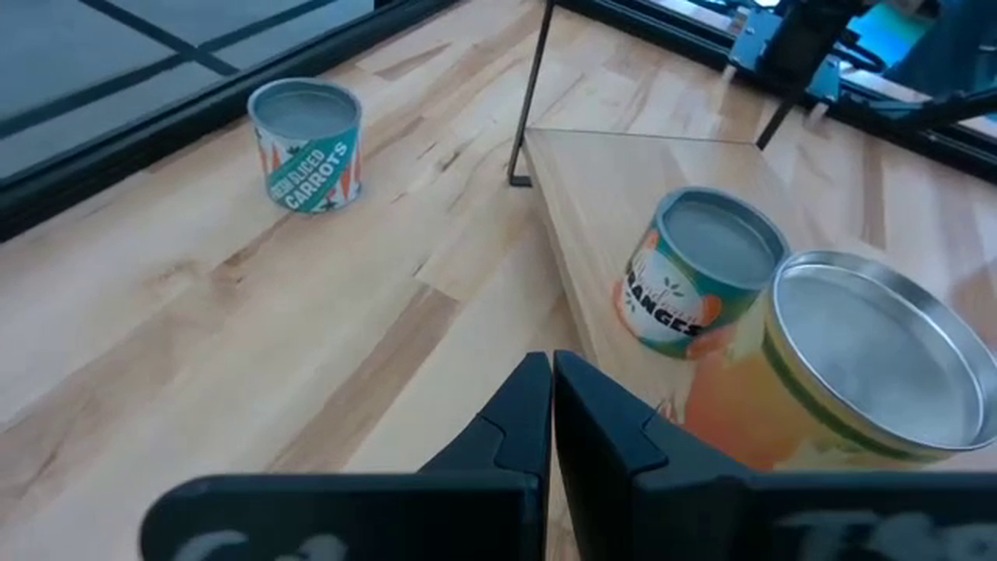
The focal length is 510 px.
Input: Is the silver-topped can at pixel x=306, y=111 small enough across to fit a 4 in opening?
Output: yep
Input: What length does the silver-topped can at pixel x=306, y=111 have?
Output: 3.3 in.
